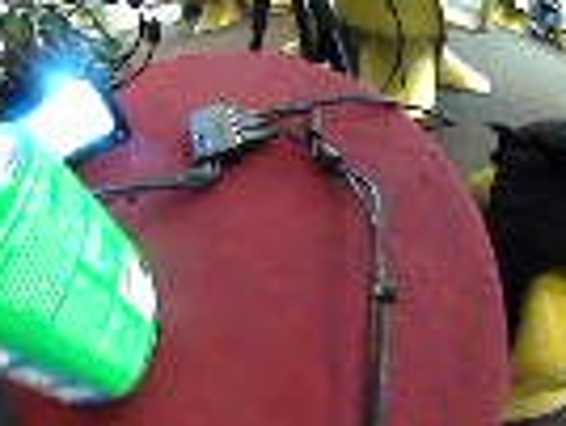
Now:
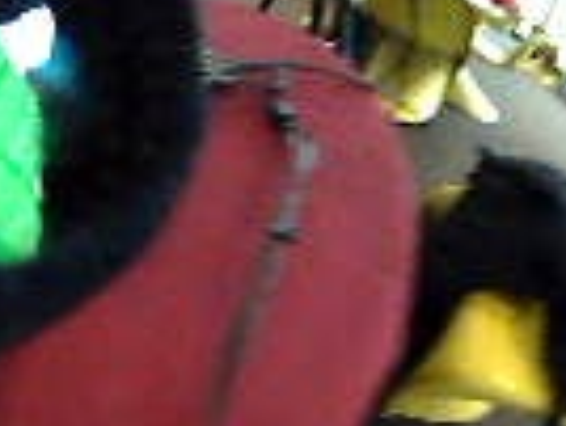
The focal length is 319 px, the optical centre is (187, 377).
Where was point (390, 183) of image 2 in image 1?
[452, 198]
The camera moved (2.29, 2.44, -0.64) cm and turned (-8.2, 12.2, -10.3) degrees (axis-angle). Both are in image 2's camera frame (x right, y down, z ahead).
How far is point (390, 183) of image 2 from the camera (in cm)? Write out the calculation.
Same point in image 1: (452, 198)
Lens distortion: too large to triangulate
Depth by eye ≈ 18.1 cm
